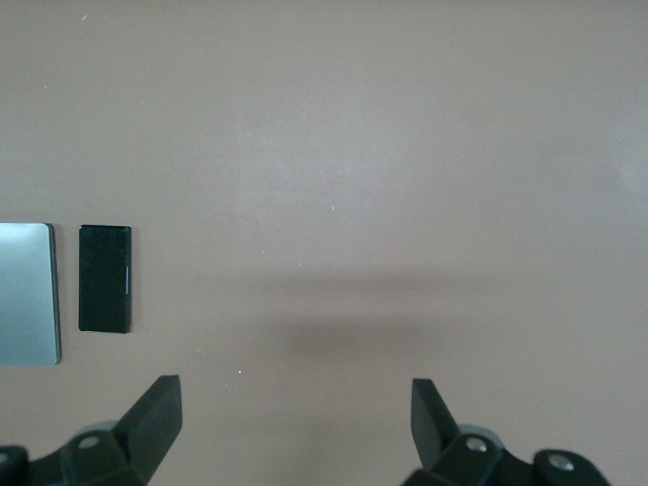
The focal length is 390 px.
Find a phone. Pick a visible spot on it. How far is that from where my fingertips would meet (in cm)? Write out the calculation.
Where the fingertips would meet: at (300, 387), depth ≈ 16.4 cm
Phone: at (105, 276), depth ≈ 56.7 cm
Ahead = object depth − fingertip depth = 56.7 − 16.4 = 40.3 cm
Right of the fingertips ≈ -31.1 cm
Down from the fingertips ≈ -1.3 cm
Total distance = √(ahead² + right² + down²) = √(40.3² + (-31.1)² + (-1.3)²) = 50.9 cm
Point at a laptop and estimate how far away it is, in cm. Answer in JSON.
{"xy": [25, 293], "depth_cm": 56.8}
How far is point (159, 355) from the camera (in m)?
0.581
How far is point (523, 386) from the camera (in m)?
0.576
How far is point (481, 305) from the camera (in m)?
0.568
